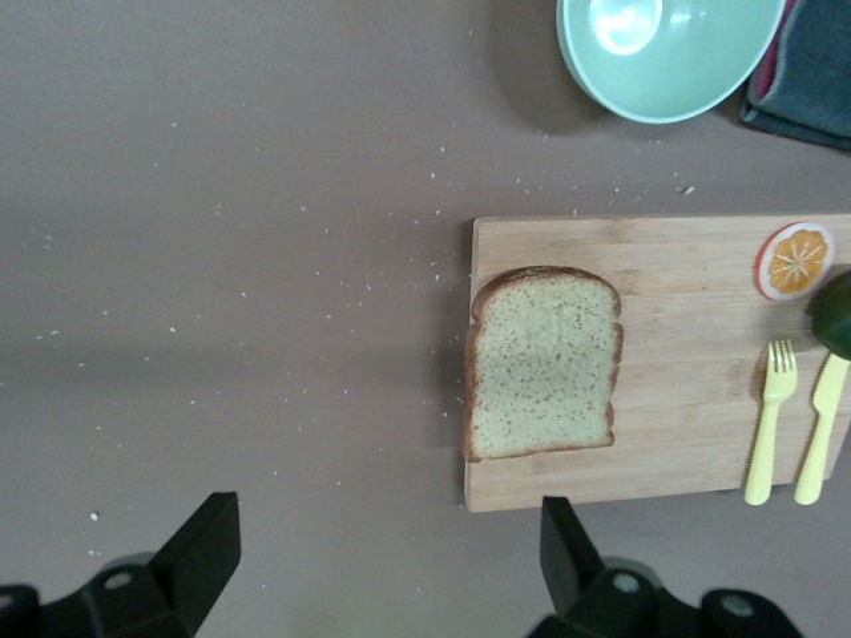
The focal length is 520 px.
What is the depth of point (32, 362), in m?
0.345
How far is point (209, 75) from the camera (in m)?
0.296
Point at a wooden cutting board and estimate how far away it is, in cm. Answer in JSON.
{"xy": [698, 324], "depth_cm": 37.8}
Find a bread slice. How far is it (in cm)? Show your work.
Pixel: (545, 338)
Edge pixels: (465, 362), (617, 366)
Apparent span = √((617 - 465)² + (366 - 362)²) = 152 px
Real span ≈ 10.9 cm
Distance = focal length × real span / apparent span = 520 × 10.9 / 152 = 37.3 cm
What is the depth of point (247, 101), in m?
0.303
